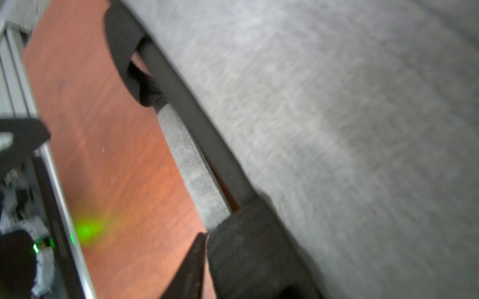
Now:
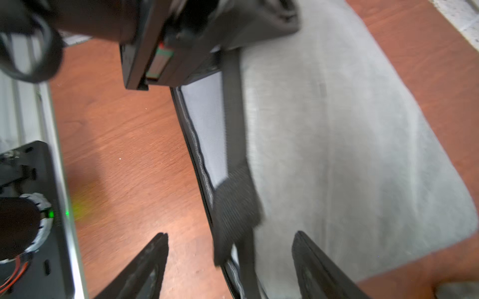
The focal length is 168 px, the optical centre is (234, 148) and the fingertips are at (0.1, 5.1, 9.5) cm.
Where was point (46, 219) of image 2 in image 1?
[40, 251]
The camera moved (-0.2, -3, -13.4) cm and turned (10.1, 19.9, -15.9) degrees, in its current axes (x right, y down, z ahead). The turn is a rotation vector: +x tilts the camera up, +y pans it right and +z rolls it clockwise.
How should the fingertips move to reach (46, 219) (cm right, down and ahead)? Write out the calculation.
In image 1: (40, 251)
Lens distortion: small
With the camera's turn undone = (40, 251) rotated by (-10.1, -19.9, 15.9) degrees = (-364, 287)
Shift in x = -364 - 46 = -410 px
Pixels from centre = -364 - 234 = -598 px
Depth = (focal length * move right - pixels from centre * move ahead) / shift = (168 * (-0.2) - (-598) * (-13.4)) / (-410) = (-33.6 - 8013.2) / (-410) = -8046.8 / (-410) = 19.6 cm
Right of the camera: about -22.1 cm
Down from the camera: about 7.7 cm
Offset = (right, down, depth) - fingertips = (-22.1, 7.7, 19.6) - (0.1, 5.1, 9.5) = (-22.2, 2.6, 10.1) cm
Would the fingertips close on that exact spot? no
